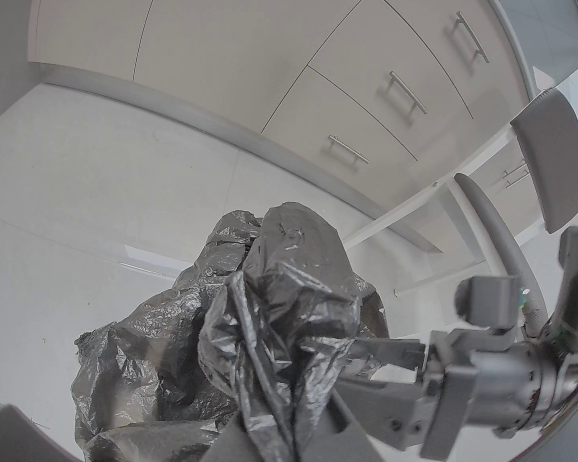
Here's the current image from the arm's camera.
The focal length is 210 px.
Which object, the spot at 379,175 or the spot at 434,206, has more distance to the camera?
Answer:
the spot at 434,206
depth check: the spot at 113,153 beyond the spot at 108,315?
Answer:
yes
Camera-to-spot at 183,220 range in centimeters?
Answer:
about 42.5 centimeters
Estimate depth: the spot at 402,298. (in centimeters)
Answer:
about 77.9 centimeters
